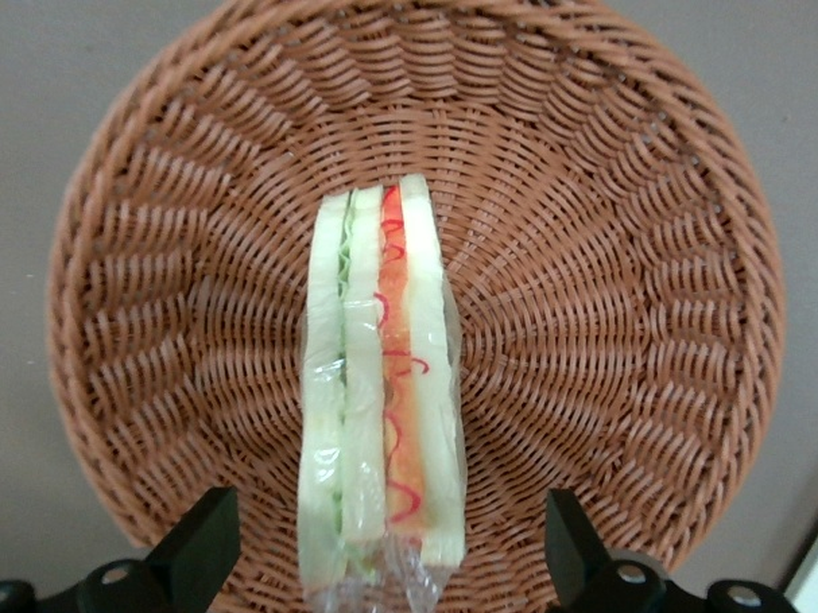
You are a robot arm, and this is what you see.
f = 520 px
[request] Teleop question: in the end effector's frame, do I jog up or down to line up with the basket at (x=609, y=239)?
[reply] Up.
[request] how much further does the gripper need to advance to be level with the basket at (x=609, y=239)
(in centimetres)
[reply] 9.3 centimetres.
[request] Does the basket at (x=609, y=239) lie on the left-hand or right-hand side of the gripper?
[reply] Right.
